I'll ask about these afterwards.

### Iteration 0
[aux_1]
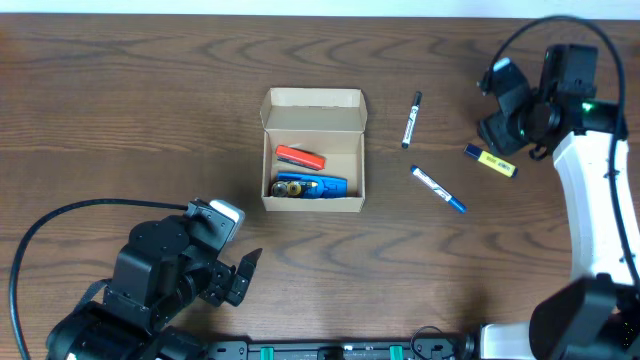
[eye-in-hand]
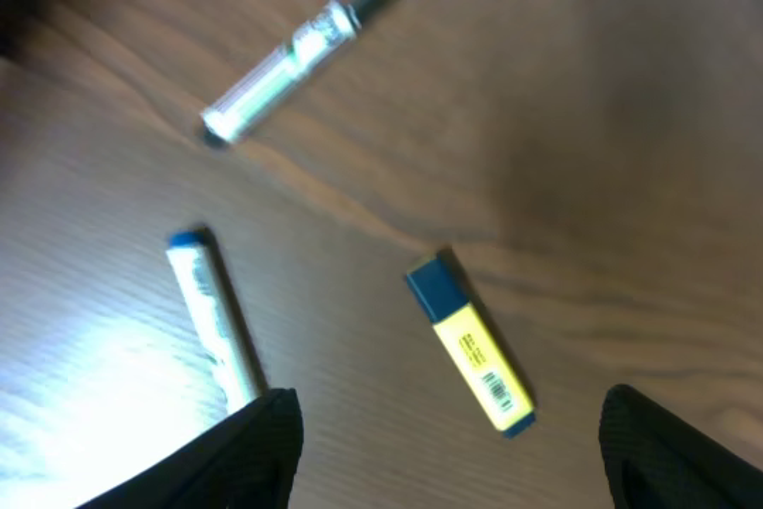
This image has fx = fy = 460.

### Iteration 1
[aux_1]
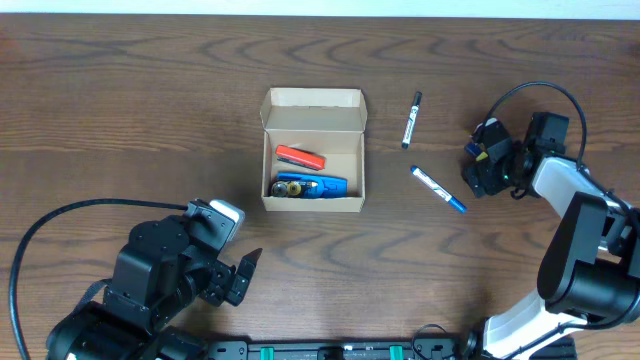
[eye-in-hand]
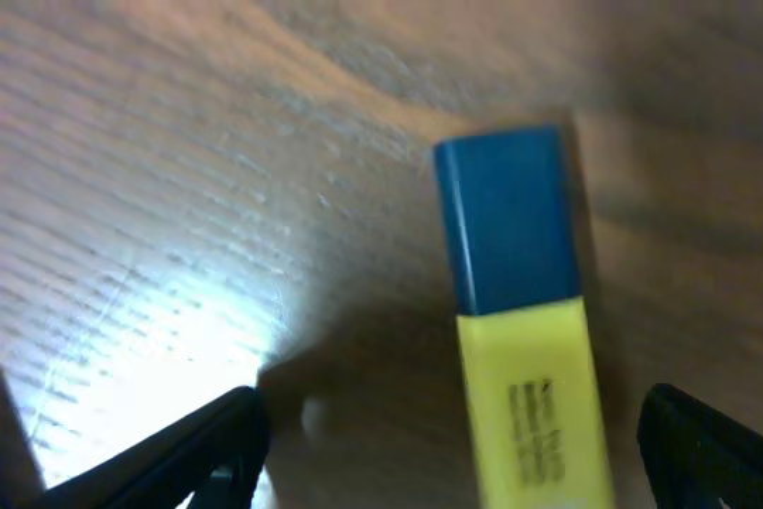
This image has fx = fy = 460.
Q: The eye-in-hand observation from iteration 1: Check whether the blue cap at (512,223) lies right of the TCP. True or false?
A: true
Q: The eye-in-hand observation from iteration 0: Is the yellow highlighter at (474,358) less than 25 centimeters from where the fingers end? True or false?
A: true
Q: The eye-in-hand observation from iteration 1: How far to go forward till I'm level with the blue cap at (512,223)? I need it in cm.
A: 0.9
